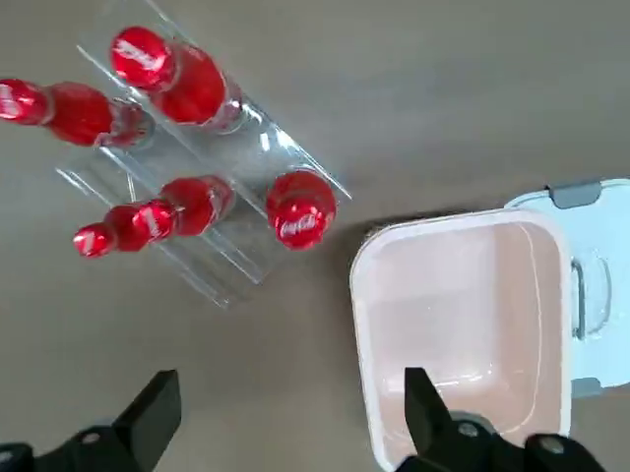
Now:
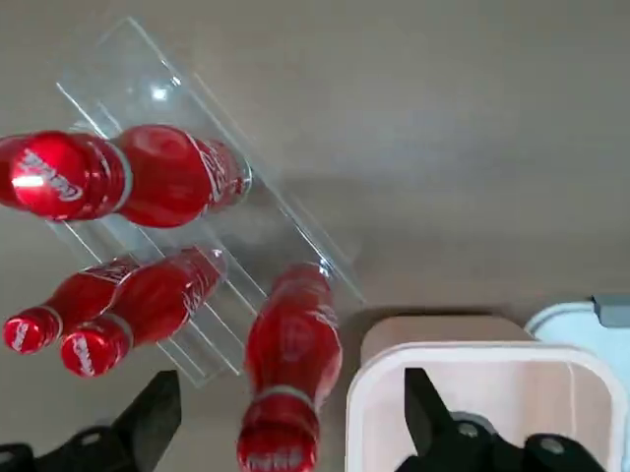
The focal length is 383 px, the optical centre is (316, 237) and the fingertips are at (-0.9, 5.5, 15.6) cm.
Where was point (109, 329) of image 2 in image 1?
[168, 205]
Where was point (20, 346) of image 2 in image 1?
[89, 251]
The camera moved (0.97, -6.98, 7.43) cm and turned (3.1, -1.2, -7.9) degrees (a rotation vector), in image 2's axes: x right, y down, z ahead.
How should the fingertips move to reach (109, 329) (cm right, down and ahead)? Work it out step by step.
Match in image 1: (168, 205)
Lens distortion: small
Without the rotation = (168, 205) rotated by (-3.1, 1.2, 7.9) degrees = (182, 207)
Parallax in y = 207 − 329 = -122 px
Pixels from centre = 207 − 237 = -30 px
Depth = (focal length × move down − pixels from centre × move ahead) ÷ parallax = (383 × (-6.98) − (-30) × 7.43) ÷ (-122) = (-2673.34 − (-222.9)) ÷ (-122) = -2450.44 ÷ (-122) = 20.1 cm
Right of the camera ≈ -11.0 cm
Down from the camera ≈ 4.9 cm
From the fingertips = (right, down, depth) − fingertips = (-11.0, 4.9, 20.1) − (-0.9, 5.5, 15.6) = (-10.1, -0.6, 4.5) cm
Between the fingers? no
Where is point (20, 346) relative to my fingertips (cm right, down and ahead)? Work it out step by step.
Match in image 1: (89, 251)
Lens distortion: small
Without the rotation = (89, 251) rotated by (-3.1, 1.2, 7.9) degrees = (98, 241)
Parallax in y = 241 − 346 = -105 px
Pixels from centre = 241 − 237 = 4 px
Depth = (focal length × move down − pixels from centre × move ahead) ÷ parallax = (383 × (-6.98) − 4 × 7.43) ÷ (-105) = (-2673.34 − 29.72) ÷ (-105) = -2703.06 ÷ (-105) = 25.7 cm
Right of the camera ≈ -20.1 cm
Down from the camera ≈ 7.4 cm
From the fingertips = (right, down, depth) − fingertips = (-20.1, 7.4, 25.7) − (-0.9, 5.5, 15.6) = (-19.2, 1.9, 10.1) cm
Between the fingers? no
